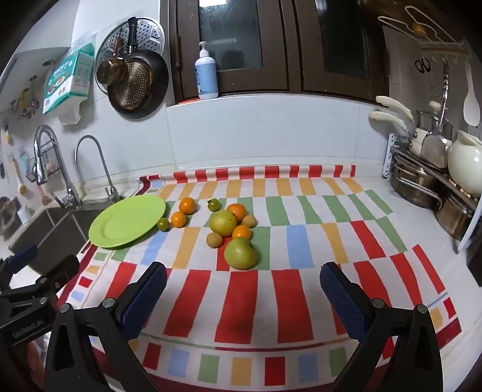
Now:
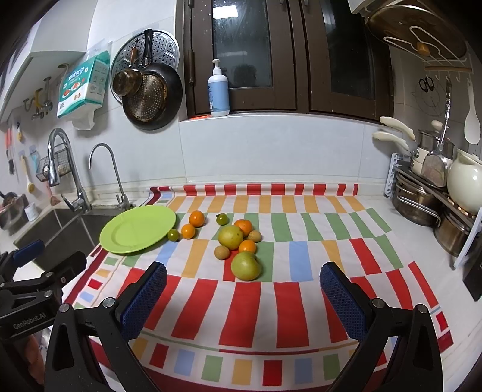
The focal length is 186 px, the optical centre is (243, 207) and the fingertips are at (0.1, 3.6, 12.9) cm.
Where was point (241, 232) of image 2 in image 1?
[234, 216]
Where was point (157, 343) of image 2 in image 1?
[149, 342]
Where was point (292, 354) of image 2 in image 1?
[295, 349]
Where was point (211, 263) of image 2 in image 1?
[203, 251]
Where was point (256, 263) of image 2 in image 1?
[251, 249]
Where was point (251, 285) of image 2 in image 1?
[247, 274]
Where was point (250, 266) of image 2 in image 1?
[245, 254]
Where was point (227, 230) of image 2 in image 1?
[220, 216]
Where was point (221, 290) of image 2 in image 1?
[215, 281]
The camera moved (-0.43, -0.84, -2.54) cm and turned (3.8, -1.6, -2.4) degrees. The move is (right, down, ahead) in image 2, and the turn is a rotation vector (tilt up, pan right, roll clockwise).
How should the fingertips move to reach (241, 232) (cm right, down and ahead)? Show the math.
Same point in image 1: (234, 216)
Lens distortion: small
Without the rotation = (234, 216) rotated by (-3.8, 1.6, 2.4) degrees = (239, 228)
Parallax in y = 228 - 232 = -4 px, too small to triangulate
Depth: about 35.8 cm
Right of the camera = (x - centre x) * depth / focal length = (241 - 243) * 35.8 / 186 = -0.4 cm
Down from the camera = (y - centre y) * depth / focal length = (232 - 207) * 35.8 / 186 = 4.8 cm
Offset = (right, down, depth) - fingertips = (-0.4, 4.8, 35.8) - (0.1, 3.6, 12.9) = (-0.5, 1.2, 22.9) cm
Between the fingers? no
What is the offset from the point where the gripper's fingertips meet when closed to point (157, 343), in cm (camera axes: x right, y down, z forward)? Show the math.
Same point in image 1: (149, 342)
Lens distortion: too large to triangulate
Depth: about 18.8 cm
Right of the camera: about -12.0 cm
Down from the camera: about 19.0 cm
Offset = (right, down, depth) - fingertips = (-12.0, 19.0, 18.8) - (0.1, 3.6, 12.9) = (-12.1, 15.4, 5.9) cm
Between the fingers? no
